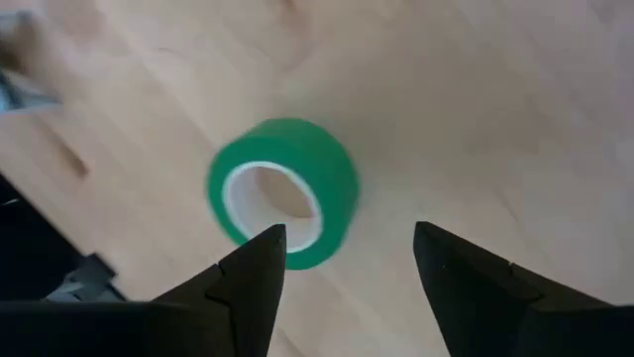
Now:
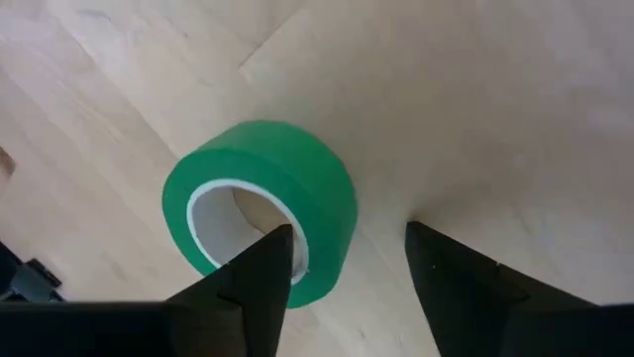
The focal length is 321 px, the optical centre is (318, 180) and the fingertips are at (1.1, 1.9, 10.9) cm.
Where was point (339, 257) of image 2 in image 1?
[344, 224]
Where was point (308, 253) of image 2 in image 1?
[322, 222]
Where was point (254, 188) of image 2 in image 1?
[279, 169]
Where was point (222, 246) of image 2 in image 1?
[257, 219]
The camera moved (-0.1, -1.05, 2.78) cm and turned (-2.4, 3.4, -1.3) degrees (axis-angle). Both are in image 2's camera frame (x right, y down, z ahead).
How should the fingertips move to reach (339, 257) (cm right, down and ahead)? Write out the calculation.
In image 1: (344, 224)
Lens distortion: small
Corrected for the turn = (344, 224) rotated by (2.4, -3.4, 1.3) degrees = (324, 211)
Disparity in y = 211 − 257 = -46 px
Pixels from centre = 211 − 180 = 31 px
Depth = (focal length × move down − pixels from centre × move ahead) / disparity = (321 × (-1.05) − 31 × 2.78) / (-46) = (-337.05 − 86.18) / (-46) = -423.23 / (-46) = 9.2 cm
Right of the camera = (x − centre x) × depth / focal length = (339 − 318) × 9.2 / 321 = 0.6 cm
Down from the camera = (y − centre y) × depth / focal length = (257 − 180) × 9.2 / 321 = 2.2 cm
Offset = (right, down, depth) − fingertips = (0.6, 2.2, 9.2) − (1.1, 1.9, 10.9) = (-0.5, 0.3, -1.7) cm
If I closed now, would that point be between the fingertips? yes
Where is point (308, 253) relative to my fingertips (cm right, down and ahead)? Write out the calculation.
In image 1: (322, 222)
Lens distortion: small
Corrected for the turn = (322, 222) rotated by (2.4, -3.4, 1.3) degrees = (302, 208)
Disparity in y = 208 − 253 = -45 px
Pixels from centre = 208 − 180 = 28 px
Depth = (focal length × move down − pixels from centre × move ahead) / disparity = (321 × (-1.05) − 28 × 2.78) / (-45) = (-337.05 − 77.84) / (-45) = -414.89 / (-45) = 9.2 cm
Right of the camera = (x − centre x) × depth / focal length = (308 − 318) × 9.2 / 321 = -0.3 cm
Down from the camera = (y − centre y) × depth / focal length = (253 − 180) × 9.2 / 321 = 2.1 cm
Offset = (right, down, depth) − fingertips = (-0.3, 2.1, 9.2) − (1.1, 1.9, 10.9) = (-1.4, 0.2, -1.7) cm
If I closed now, would that point be between the fingertips? yes
